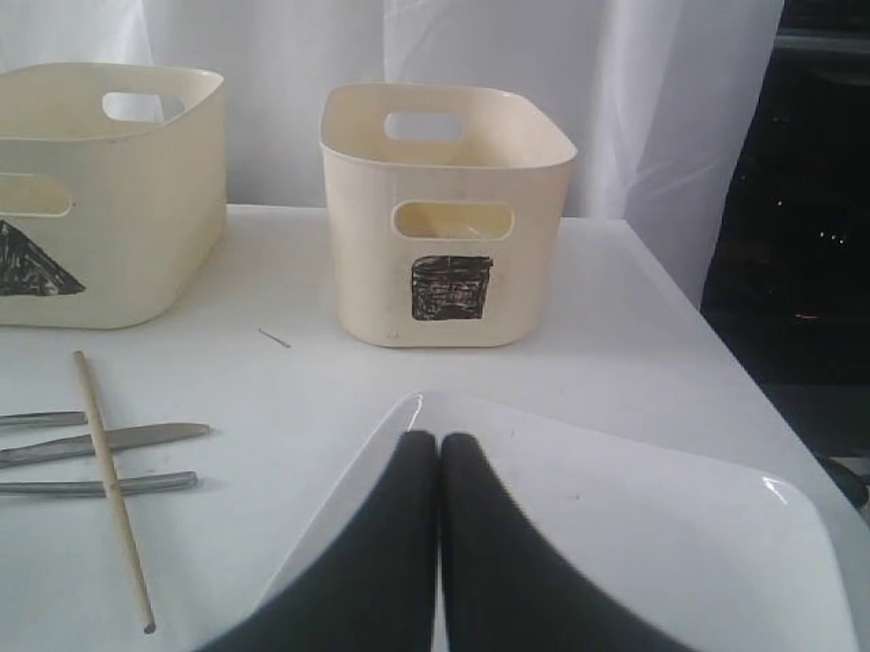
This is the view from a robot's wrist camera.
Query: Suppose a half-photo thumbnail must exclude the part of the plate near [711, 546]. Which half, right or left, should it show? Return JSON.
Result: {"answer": "left"}
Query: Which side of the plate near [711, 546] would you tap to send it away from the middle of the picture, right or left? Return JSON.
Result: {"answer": "left"}
